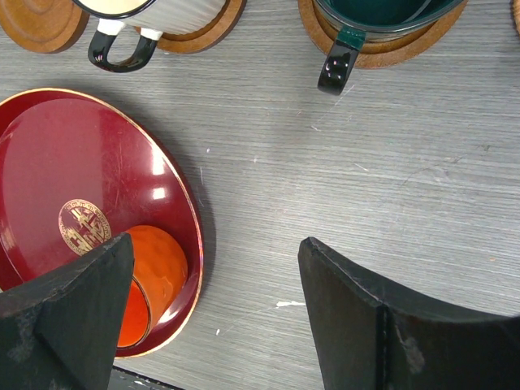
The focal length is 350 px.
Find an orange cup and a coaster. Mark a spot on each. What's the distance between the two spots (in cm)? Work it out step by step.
Orange cup: at (161, 267), depth ≈ 30.7 cm
Coaster: at (380, 54), depth ≈ 24.4 cm
Offset across the image ≈ 23.0 cm
Depth offset = 30.7 - 24.4 = 6.3 cm
Total distance = sqrt(offset across the image^2 + depth offset^2) = sqrt(23.0^2 + 6.3^2) = 23.8 cm
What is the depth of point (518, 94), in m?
0.234
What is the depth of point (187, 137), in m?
0.322
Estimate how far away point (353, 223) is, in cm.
29.6
